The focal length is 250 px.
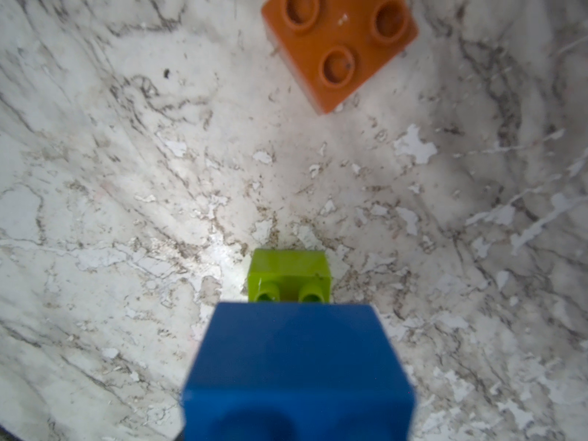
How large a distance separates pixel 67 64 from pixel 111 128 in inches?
0.92

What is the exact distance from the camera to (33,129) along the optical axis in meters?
0.091

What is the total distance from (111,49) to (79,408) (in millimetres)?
181

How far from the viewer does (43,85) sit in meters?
0.086

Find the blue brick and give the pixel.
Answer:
[294,366]

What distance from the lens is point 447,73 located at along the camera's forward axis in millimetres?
90

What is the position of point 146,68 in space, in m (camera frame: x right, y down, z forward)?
(-0.053, -0.051, 0.086)

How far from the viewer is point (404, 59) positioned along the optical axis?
88 mm

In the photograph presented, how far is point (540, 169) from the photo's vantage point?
102mm

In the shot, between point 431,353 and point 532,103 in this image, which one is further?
point 431,353

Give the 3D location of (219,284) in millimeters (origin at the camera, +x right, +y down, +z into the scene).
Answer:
(-35, 28, 115)

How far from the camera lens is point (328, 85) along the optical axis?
0.225 ft

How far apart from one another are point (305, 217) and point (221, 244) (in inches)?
1.53

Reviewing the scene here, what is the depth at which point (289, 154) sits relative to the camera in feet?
0.318

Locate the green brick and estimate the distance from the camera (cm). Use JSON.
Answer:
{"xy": [289, 274], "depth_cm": 9.3}

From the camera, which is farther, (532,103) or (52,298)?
(52,298)

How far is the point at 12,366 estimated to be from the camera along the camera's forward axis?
5.08 inches

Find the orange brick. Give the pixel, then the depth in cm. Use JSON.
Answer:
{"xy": [339, 49], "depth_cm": 6.6}

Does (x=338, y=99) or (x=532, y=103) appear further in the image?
(x=532, y=103)

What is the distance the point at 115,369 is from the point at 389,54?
18.3 centimetres
